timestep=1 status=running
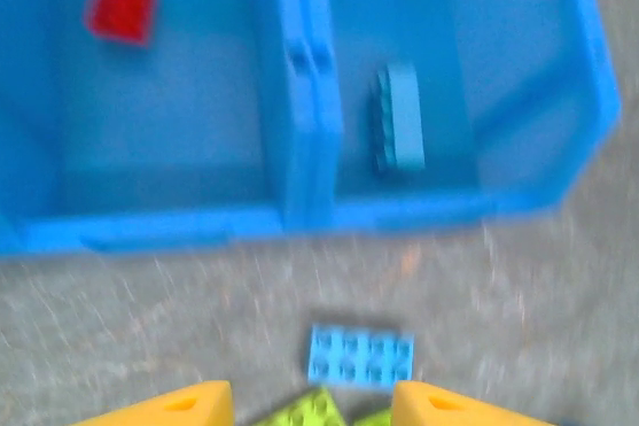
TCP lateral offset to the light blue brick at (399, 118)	5.5 cm to the right.
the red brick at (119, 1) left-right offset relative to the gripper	12.1 cm to the left.
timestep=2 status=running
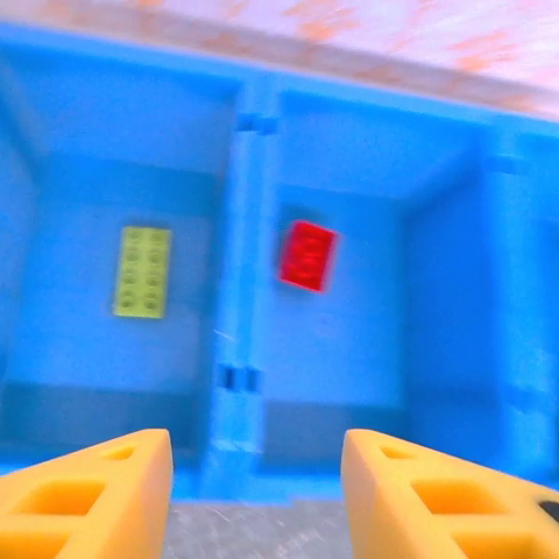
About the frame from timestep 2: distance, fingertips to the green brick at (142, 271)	23.9 cm.
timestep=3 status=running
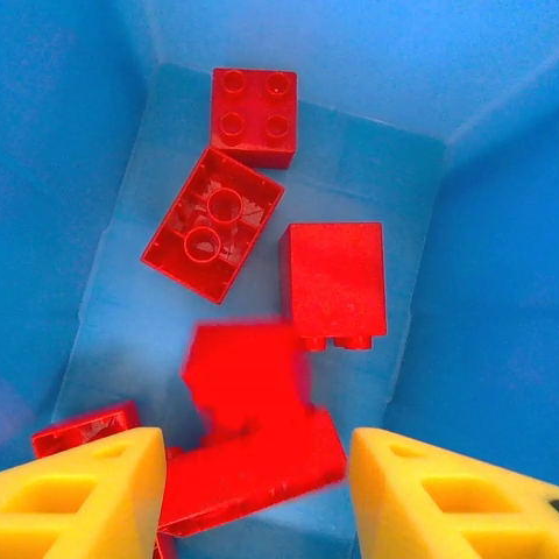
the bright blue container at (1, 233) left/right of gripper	Left.
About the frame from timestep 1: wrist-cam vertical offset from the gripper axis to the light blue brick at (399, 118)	1.4 cm up.
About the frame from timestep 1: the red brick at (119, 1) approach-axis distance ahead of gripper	24.3 cm.
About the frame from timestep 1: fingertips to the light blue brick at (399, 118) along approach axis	21.9 cm.
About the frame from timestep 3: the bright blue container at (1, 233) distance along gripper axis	3.3 cm.
